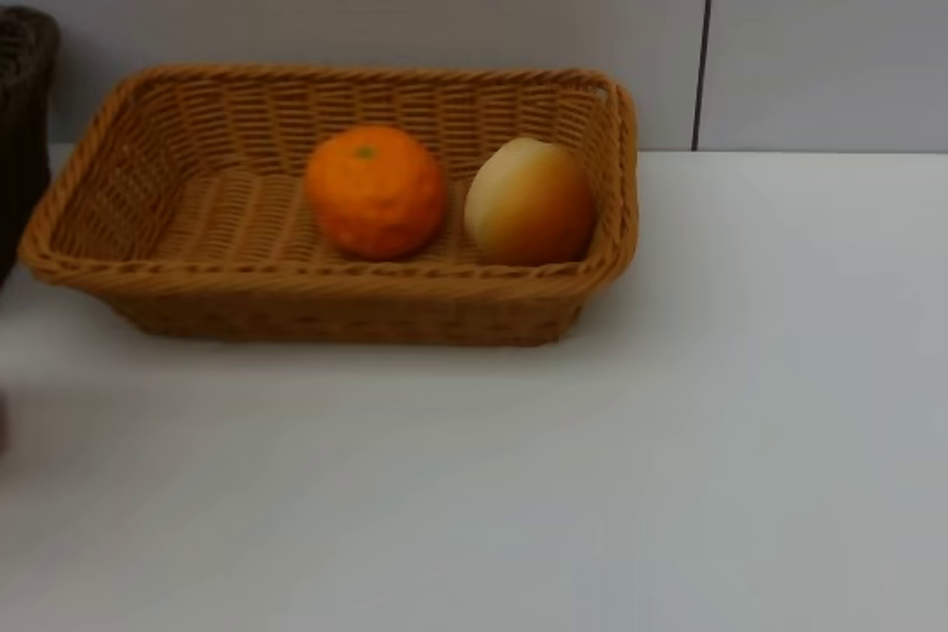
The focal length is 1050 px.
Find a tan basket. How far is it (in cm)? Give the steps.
Location: (351, 313)
Edges: (43, 200), (638, 209)
Apparent span = √((638 - 43)² + (209 - 200)²) = 595 px
Physical span ≈ 30.1 cm
Depth = focal length · physical span / apparent span = 1050 · 30.1 / 595 = 53.1 cm
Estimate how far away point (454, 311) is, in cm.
52.3
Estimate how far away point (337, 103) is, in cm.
63.4
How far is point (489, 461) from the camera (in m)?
0.50
